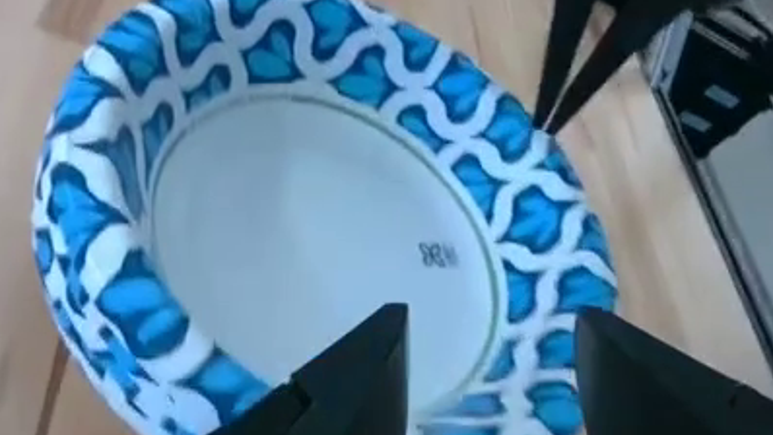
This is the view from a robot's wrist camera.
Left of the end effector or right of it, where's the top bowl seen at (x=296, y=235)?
left
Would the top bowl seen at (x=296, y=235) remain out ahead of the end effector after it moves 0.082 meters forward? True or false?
true
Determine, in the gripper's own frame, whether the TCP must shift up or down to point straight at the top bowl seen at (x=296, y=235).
down
